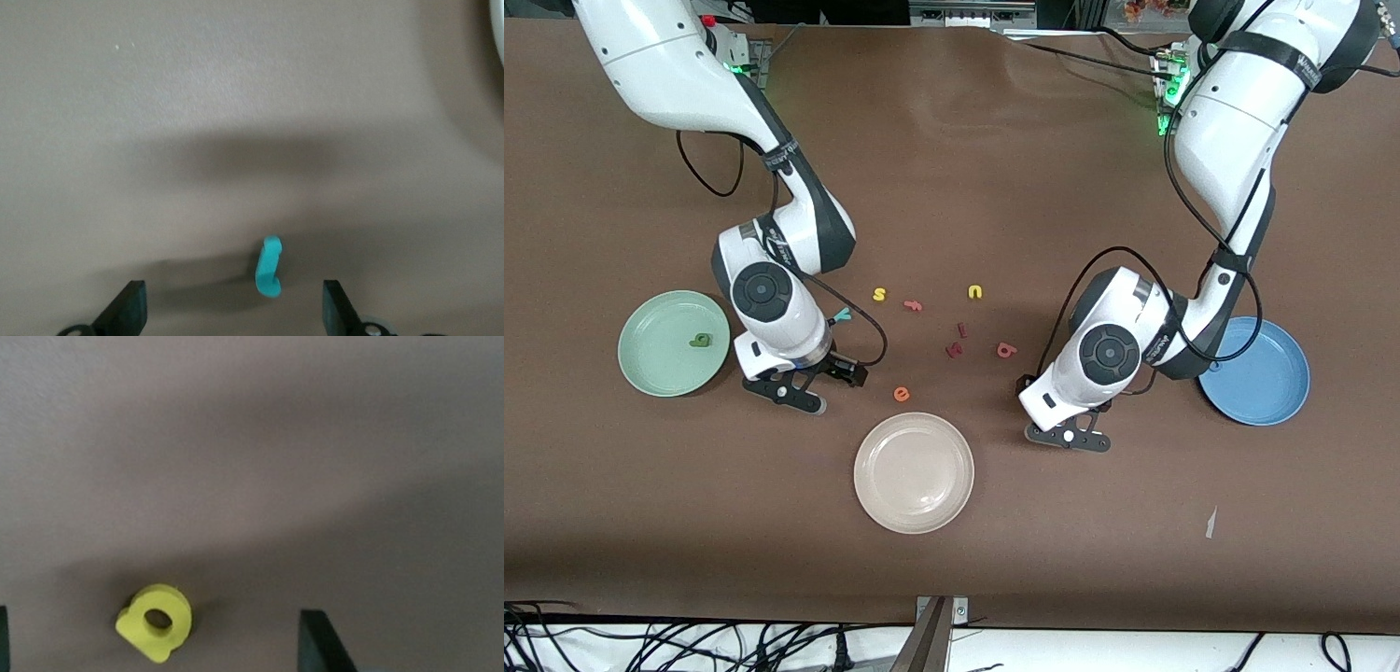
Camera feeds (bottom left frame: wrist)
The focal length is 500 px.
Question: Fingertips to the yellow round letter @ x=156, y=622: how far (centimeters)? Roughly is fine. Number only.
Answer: 3

